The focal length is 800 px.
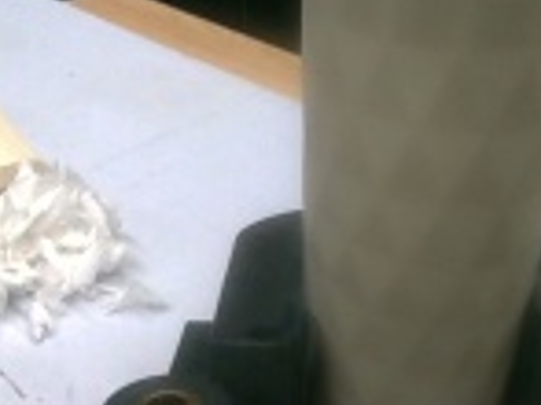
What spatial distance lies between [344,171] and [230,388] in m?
0.024

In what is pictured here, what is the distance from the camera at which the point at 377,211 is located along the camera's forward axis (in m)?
0.072

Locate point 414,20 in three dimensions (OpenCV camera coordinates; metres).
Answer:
(0.011, -0.014, 0.062)

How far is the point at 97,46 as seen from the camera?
623 millimetres

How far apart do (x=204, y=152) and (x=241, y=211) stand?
6.8 centimetres

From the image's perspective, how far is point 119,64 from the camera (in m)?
0.596

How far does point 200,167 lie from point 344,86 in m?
0.414

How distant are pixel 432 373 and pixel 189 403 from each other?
25 millimetres

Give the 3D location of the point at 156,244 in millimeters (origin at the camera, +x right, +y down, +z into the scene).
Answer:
(-57, 22, 415)

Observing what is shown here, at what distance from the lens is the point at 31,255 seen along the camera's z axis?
0.389 meters

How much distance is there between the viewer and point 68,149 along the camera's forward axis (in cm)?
49.2

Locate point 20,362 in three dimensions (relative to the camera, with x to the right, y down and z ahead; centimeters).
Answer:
(-10.4, 6.8, 34.0)

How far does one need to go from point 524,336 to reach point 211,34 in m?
0.644

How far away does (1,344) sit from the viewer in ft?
1.144

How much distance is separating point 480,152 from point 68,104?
500mm

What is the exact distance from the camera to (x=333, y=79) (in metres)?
0.069

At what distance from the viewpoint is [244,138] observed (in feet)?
1.687

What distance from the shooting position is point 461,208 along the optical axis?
0.070 m
